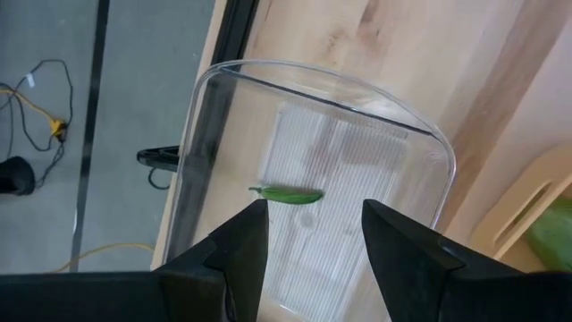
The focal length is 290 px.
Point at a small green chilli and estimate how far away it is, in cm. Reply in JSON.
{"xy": [290, 196], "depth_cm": 27.7}
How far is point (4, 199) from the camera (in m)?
2.081
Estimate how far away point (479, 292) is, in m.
0.049
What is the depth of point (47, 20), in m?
1.631
